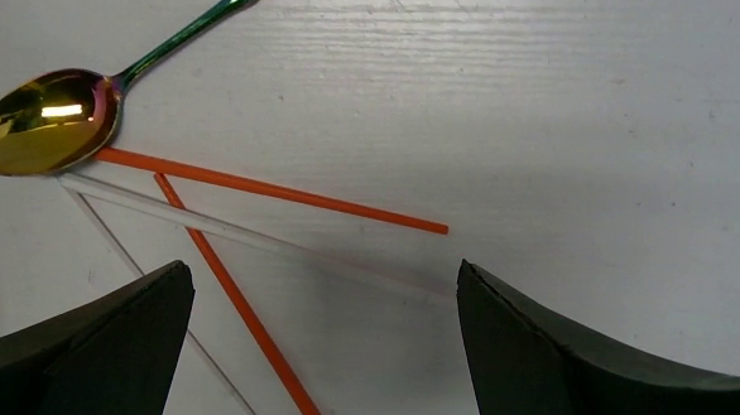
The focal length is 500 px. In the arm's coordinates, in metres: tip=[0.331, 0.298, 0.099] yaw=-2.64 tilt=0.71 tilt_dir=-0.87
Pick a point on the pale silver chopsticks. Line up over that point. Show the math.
Pale silver chopsticks: at (231, 228)
Where the gripper would land: (362, 223)
Gap right in the picture ≈ -0.063 m
Gap up in the picture ≈ -0.005 m
Picture right, in the arm's axes = (cos(yaw), sin(yaw)) = (cos(-2.64), sin(-2.64)) = (-0.877, -0.481)
Picture up, in the arm's axes = (-sin(yaw), cos(yaw)) = (0.481, -0.877)
Move = gap right × picture right + gap up × picture up = -0.063 × (-0.877, -0.481) + (-0.005) × (0.481, -0.877) = (0.053, 0.035) m
Goal = tip + move = (0.331, 0.298) + (0.053, 0.035) = (0.384, 0.333) m
Length of the move = √(0.053² + 0.035²) = 0.064 m
Lined up already (within 0.02 m)? 0.064 ≥ 0.02, so no
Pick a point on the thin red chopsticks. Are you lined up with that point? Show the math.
Thin red chopsticks: at (275, 192)
Where the gripper would land: (362, 223)
Gap right in the picture ≈ -0.042 m
Gap up in the picture ≈ 0.014 m
Picture right, in the arm's axes = (cos(yaw), sin(yaw)) = (cos(-2.64), sin(-2.64)) = (-0.877, -0.481)
Picture up, in the arm's axes = (-sin(yaw), cos(yaw)) = (0.481, -0.877)
Move = gap right × picture right + gap up × picture up = -0.042 × (-0.877, -0.481) + 0.014 × (0.481, -0.877) = (0.044, 0.008) m
Goal = tip + move = (0.331, 0.298) + (0.044, 0.008) = (0.375, 0.306) m
Length of the move = √(0.044² + 0.008²) = 0.045 m
Lined up (within 0.02 m)? 0.045 ≥ 0.02, so no
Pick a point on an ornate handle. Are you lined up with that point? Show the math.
Ornate handle: at (174, 37)
Where the gripper would land: (362, 223)
Gap right in the picture ≈ -0.085 m
Gap up in the picture ≈ 0.083 m
Picture right, in the arm's axes = (cos(yaw), sin(yaw)) = (cos(-2.64), sin(-2.64)) = (-0.877, -0.481)
Picture up, in the arm's axes = (-sin(yaw), cos(yaw)) = (0.481, -0.877)
Move = gap right × picture right + gap up × picture up = -0.085 × (-0.877, -0.481) + 0.083 × (0.481, -0.877) = (0.114, -0.032) m
Goal = tip + move = (0.331, 0.298) + (0.114, -0.032) = (0.445, 0.266) m
Length of the move = √(0.114² + (-0.032)²) = 0.118 m
Lined up (within 0.02 m)? 0.118 ≥ 0.02, so no
